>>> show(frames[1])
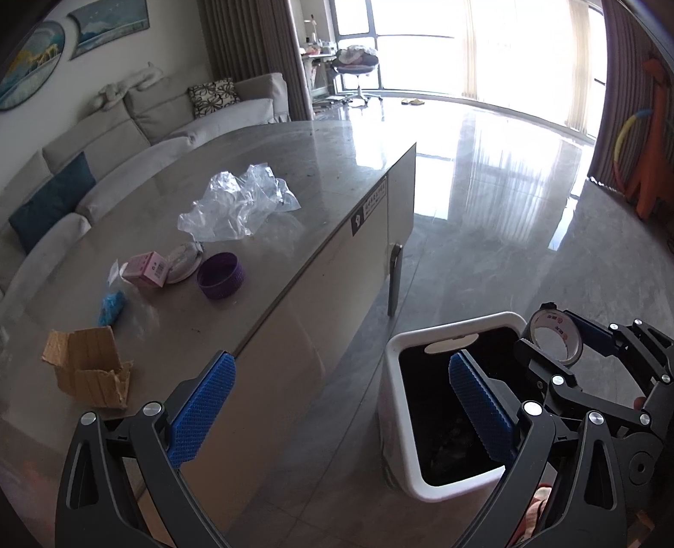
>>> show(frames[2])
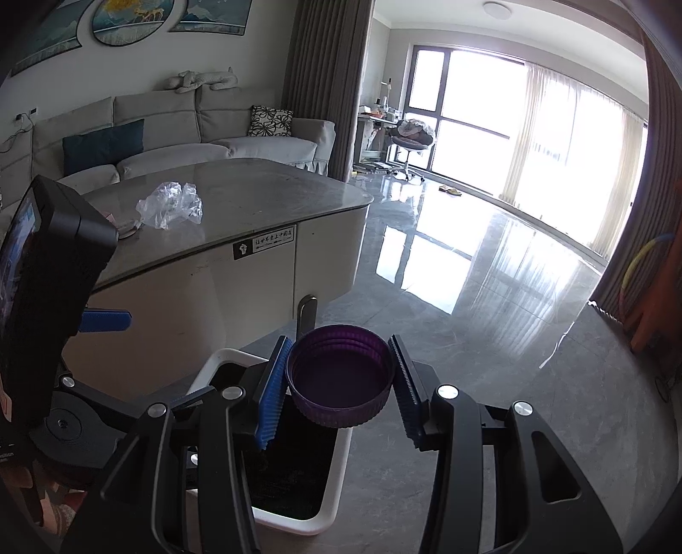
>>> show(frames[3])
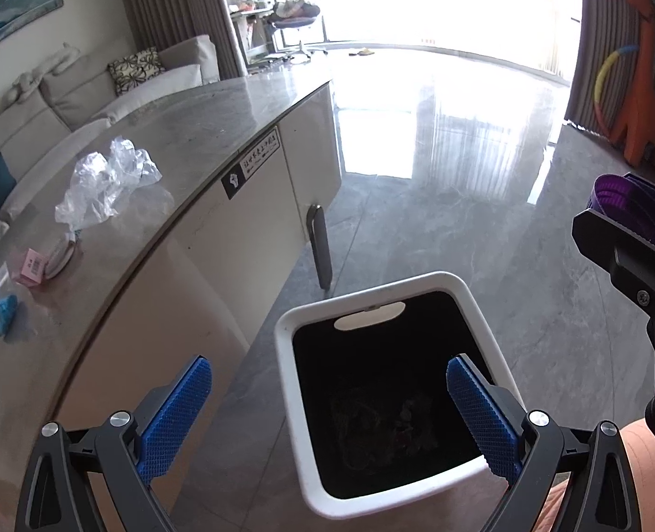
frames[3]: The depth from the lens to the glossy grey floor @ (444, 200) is 79.9 cm.
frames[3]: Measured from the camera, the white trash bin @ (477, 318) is 25.3 cm away.
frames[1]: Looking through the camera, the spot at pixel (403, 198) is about 47.4 cm away.
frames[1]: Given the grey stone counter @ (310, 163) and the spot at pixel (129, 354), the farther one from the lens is the grey stone counter @ (310, 163).
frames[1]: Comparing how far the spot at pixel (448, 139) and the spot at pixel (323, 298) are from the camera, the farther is the spot at pixel (448, 139).
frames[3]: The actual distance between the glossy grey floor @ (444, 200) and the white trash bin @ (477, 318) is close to 63.2 cm.
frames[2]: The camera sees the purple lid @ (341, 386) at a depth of 10.9 cm.
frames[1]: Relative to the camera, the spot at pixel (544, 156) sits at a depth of 139.9 cm.
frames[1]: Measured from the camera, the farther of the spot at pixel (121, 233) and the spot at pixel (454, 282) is the spot at pixel (454, 282).
